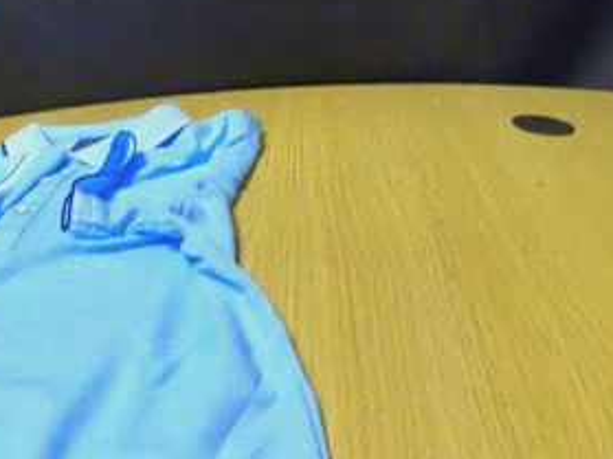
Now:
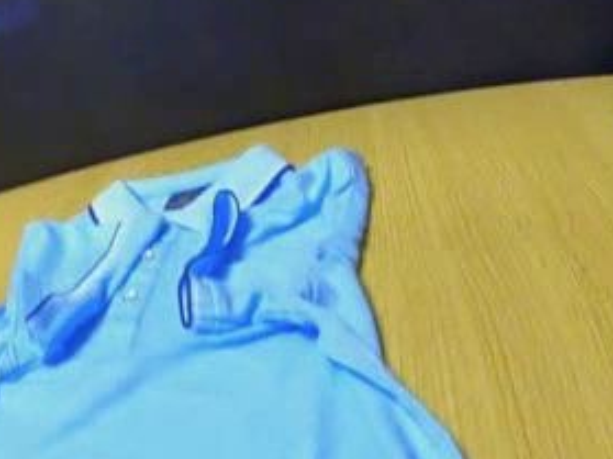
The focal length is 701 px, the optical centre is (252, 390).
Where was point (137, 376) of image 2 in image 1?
[11, 269]
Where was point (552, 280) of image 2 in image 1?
[408, 223]
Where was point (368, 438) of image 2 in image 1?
[206, 323]
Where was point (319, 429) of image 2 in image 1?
[164, 312]
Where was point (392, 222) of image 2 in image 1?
[274, 174]
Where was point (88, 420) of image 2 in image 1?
out of view
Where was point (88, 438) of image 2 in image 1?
out of view
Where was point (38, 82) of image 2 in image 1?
out of view
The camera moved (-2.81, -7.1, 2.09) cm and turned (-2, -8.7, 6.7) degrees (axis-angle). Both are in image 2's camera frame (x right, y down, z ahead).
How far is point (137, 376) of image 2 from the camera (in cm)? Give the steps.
Match in image 1: (11, 269)
Lens distortion: too large to triangulate
Depth by eye ≈ 38.2 cm
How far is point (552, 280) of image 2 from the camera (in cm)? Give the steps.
Match in image 1: (408, 223)
Lens distortion: too large to triangulate
Depth by eye ≈ 35.9 cm
